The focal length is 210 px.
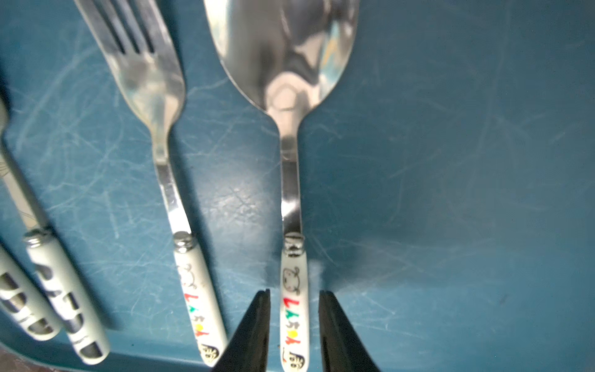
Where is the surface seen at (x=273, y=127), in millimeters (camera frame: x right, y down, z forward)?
(-7, -18, 72)

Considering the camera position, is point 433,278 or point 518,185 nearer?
point 518,185

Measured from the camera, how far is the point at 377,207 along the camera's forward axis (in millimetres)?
80

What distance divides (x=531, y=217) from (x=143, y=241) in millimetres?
161

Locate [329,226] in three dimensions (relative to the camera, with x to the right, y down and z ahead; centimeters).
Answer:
(1.5, 1.7, 8.6)

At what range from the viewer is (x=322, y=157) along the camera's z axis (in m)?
0.07

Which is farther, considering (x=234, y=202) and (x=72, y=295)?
(x=72, y=295)

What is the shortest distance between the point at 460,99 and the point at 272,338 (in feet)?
0.46

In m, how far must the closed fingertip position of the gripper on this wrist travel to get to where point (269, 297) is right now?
0.01

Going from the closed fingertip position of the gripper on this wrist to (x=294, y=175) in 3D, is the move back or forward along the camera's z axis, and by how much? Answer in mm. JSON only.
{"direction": "back", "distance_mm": 18}

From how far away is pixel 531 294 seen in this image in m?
0.09

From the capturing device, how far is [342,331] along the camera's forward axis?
6.8 cm

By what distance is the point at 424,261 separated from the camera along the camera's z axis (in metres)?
0.09

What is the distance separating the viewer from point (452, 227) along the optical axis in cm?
8.1

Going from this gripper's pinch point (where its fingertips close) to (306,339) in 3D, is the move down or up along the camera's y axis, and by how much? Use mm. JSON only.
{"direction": "down", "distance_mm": 20}

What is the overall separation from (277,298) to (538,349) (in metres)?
0.13

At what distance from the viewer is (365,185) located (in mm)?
77

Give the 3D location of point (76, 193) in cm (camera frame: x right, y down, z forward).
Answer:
(-9.5, 0.4, 9.2)

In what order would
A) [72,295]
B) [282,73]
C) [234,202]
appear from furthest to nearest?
[72,295]
[234,202]
[282,73]

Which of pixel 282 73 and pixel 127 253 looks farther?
pixel 127 253

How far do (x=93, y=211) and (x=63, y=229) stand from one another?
0.02 metres

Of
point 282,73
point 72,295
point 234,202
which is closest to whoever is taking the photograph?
point 282,73

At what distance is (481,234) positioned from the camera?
0.08 metres

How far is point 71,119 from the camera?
3.07 inches

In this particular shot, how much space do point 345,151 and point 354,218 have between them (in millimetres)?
27

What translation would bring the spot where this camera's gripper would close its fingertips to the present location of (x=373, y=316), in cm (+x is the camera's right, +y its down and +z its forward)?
(4.0, 1.3, 1.1)

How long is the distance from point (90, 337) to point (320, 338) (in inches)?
5.15
